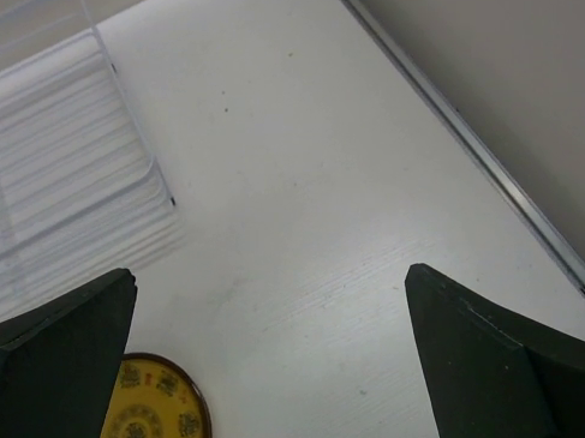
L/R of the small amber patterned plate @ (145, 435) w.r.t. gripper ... left
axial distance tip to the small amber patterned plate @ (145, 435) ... 4.2 cm
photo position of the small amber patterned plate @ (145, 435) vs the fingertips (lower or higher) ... lower
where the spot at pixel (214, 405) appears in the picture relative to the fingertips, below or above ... below
